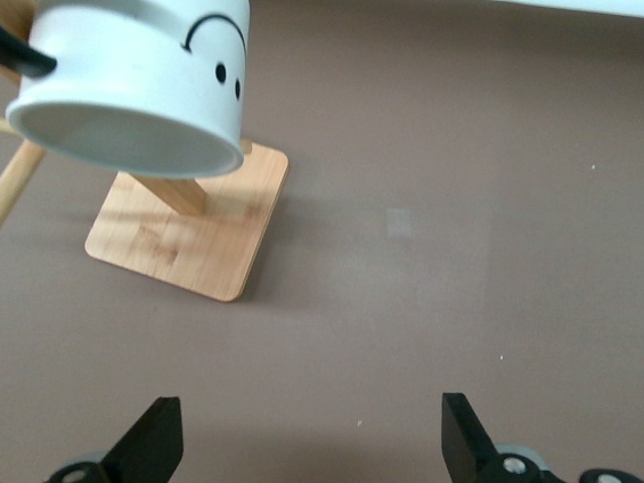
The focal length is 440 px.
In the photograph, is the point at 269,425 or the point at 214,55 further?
the point at 269,425

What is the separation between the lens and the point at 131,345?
42.6 centimetres

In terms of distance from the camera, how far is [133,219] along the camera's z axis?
1.461ft

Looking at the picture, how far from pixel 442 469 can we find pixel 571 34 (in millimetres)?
483

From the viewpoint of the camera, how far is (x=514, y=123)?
1.520 ft

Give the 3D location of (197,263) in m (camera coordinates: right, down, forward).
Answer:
(-0.119, 0.021, 0.432)

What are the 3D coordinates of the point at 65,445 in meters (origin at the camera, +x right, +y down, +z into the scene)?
(-0.231, 0.185, 0.408)

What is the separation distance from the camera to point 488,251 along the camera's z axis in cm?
43.4

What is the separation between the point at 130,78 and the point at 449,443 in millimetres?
168

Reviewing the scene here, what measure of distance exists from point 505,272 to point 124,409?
383mm

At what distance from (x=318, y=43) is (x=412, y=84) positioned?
0.377 ft

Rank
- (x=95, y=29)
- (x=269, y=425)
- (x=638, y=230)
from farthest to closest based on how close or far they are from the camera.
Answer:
(x=638, y=230) → (x=269, y=425) → (x=95, y=29)

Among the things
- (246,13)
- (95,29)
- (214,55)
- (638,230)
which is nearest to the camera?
(95,29)

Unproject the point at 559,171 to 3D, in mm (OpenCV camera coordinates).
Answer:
(249, -74, 450)

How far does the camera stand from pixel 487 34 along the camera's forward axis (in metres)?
0.487

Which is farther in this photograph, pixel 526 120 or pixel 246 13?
pixel 526 120

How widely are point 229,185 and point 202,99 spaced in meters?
0.272

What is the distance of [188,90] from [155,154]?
68 millimetres

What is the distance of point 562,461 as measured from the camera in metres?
0.389

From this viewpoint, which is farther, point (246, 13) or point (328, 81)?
point (328, 81)

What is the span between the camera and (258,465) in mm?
398

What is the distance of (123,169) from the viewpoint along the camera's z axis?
9.45 inches

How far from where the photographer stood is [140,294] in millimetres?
436
